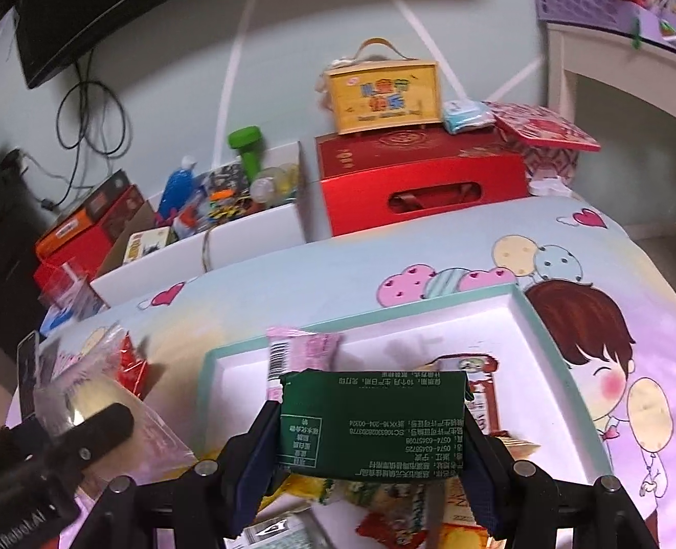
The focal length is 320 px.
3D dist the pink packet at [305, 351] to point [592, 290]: 0.28 meters.
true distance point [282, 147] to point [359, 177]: 0.30 meters.
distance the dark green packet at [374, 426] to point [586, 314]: 0.25 meters.
